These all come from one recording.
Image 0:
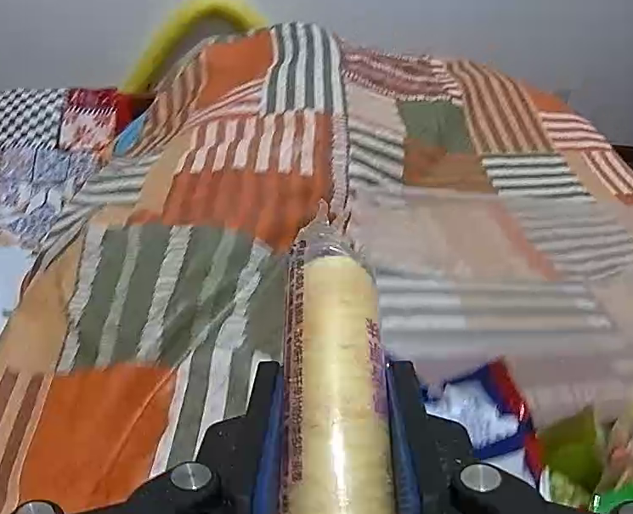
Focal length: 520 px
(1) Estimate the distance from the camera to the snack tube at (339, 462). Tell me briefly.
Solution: Close to 8.8 centimeters.
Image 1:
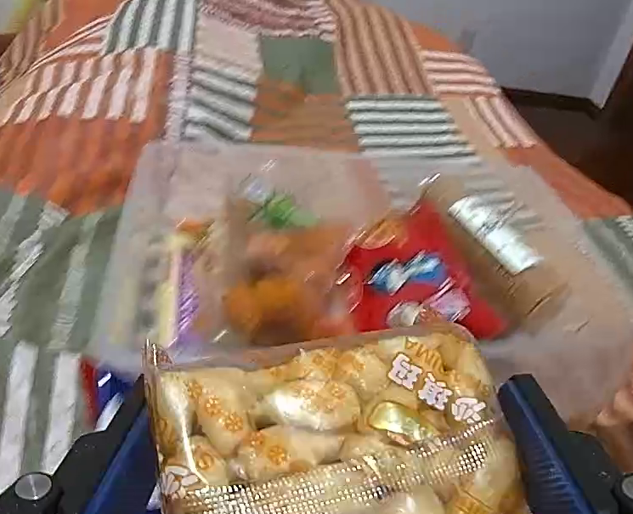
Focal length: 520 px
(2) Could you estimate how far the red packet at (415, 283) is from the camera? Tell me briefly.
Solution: Close to 24.6 centimeters.
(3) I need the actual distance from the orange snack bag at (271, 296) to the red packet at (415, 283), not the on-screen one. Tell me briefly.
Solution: Roughly 7.4 centimeters.
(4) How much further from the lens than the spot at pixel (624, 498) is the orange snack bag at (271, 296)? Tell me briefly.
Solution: 14.5 centimeters, approximately.
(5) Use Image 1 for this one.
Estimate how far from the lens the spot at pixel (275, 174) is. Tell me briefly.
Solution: Somewhere near 30.7 centimeters.
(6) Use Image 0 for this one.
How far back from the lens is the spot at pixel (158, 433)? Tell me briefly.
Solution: I'd estimate 25.7 centimeters.
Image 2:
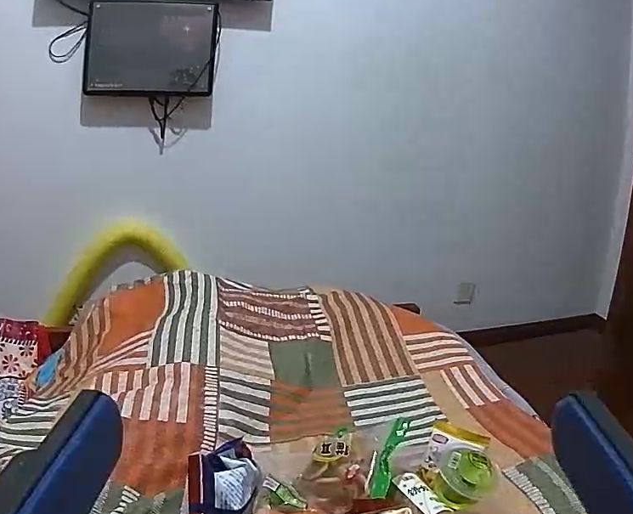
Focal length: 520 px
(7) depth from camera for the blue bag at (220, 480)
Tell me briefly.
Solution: About 36.7 centimeters from the camera.
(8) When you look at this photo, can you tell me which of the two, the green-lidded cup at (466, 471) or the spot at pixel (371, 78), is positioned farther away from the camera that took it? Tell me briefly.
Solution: The spot at pixel (371, 78) is further.
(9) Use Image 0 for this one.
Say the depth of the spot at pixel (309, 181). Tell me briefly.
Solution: The camera is 54.4 centimeters from the spot at pixel (309, 181).
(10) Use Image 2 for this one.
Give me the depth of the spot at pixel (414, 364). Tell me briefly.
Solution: Somewhere near 81.9 centimeters.
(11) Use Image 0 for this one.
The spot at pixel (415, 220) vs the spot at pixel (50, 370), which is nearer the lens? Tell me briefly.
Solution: The spot at pixel (50, 370) is closest.
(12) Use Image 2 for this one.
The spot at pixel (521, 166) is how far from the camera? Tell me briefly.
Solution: Estimated at 197.3 centimeters.
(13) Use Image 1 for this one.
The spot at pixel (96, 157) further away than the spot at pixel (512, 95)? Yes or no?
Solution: no
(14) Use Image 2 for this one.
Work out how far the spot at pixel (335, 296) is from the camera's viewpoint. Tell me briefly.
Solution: About 99.5 centimeters.
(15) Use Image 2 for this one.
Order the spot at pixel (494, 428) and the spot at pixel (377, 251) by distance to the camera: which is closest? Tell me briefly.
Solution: the spot at pixel (494, 428)
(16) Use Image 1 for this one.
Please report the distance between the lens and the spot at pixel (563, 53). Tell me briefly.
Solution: The depth is 194.0 centimeters.
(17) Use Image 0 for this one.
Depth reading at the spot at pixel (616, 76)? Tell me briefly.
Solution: Roughly 175.1 centimeters from the viewpoint.
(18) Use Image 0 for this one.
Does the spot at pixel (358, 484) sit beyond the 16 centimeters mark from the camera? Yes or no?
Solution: no
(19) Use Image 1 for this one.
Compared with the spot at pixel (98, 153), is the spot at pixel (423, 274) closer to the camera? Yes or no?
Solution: yes
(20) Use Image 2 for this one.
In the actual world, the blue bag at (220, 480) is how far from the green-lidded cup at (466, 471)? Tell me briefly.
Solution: Approximately 19.4 centimeters.
